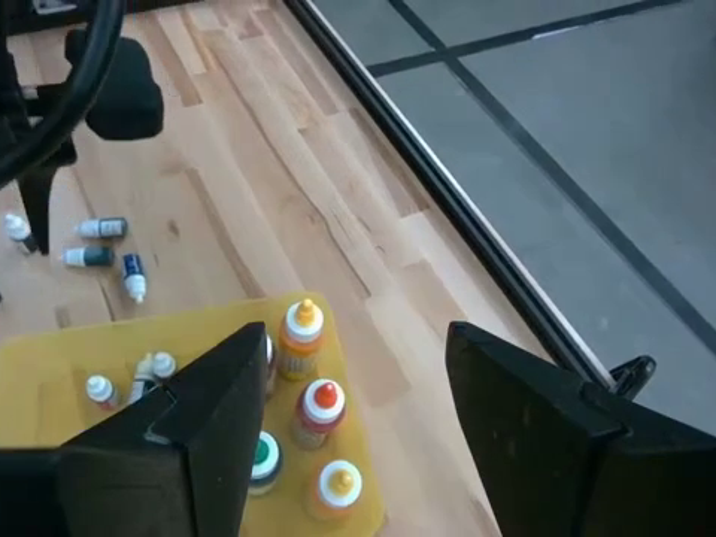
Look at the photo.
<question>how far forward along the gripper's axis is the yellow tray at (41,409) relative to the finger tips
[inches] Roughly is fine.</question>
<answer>approx. 9 in</answer>
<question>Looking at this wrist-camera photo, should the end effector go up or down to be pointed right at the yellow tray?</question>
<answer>down</answer>
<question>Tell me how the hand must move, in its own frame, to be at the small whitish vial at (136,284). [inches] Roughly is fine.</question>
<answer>left: 7 in; down: 5 in; forward: 12 in</answer>
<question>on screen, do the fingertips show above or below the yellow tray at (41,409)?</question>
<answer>above</answer>
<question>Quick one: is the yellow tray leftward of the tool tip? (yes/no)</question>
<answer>yes</answer>
